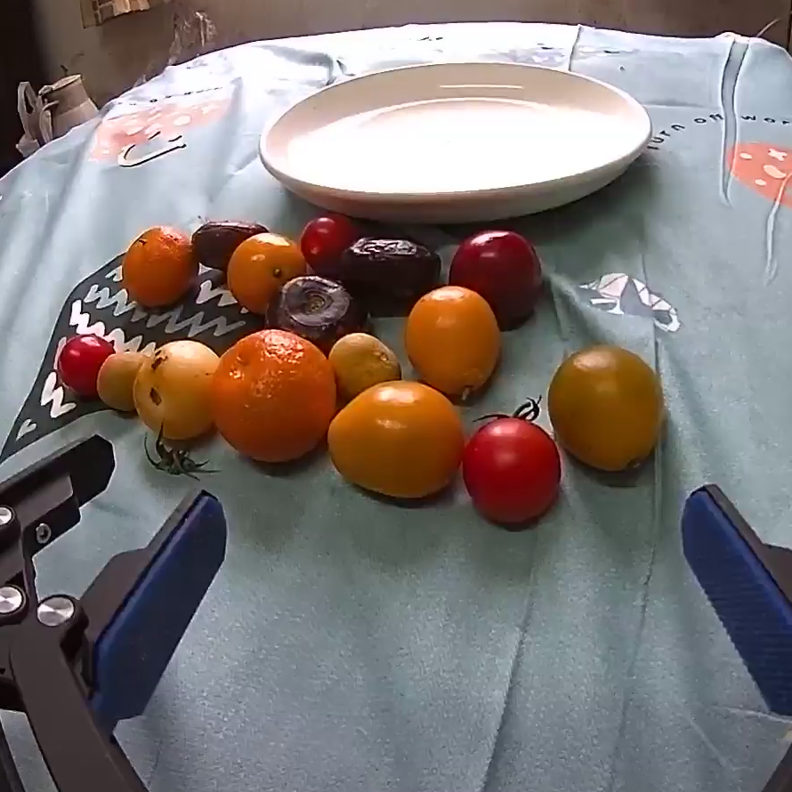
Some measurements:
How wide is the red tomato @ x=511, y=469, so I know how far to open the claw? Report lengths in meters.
0.029 m
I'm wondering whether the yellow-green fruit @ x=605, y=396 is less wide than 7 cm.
yes
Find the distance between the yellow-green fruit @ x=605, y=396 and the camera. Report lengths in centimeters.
16.1 cm
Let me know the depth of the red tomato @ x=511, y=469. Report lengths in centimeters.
15.4 cm
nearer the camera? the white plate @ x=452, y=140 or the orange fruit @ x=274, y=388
the orange fruit
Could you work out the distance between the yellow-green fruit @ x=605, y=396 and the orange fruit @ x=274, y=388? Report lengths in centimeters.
10.4 cm
